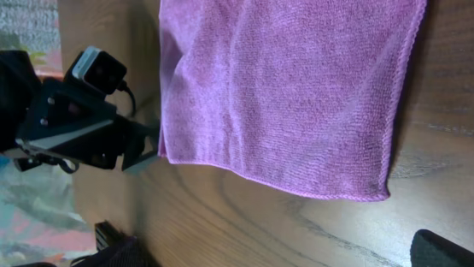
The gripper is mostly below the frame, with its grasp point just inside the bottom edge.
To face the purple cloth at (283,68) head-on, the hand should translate 0.9 cm right and 4.4 cm up.
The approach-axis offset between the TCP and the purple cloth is 13.1 cm.
